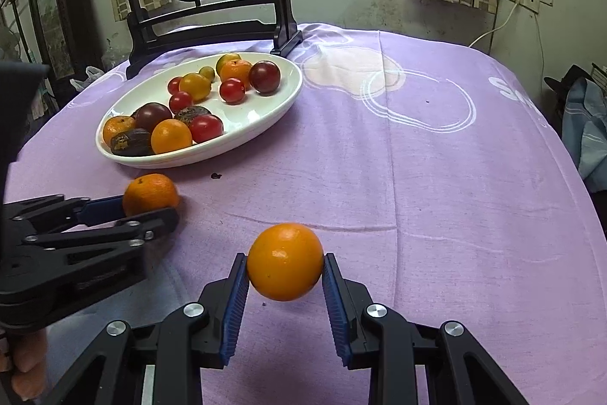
### How far does the orange lie from the point of view of this shot?
Maybe 10.4 cm.

### Is the orange's width under 1.4 cm?
No.

### Identify whichever of the black stand and the purple tablecloth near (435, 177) lies farther from the camera.
The more distant is the black stand.

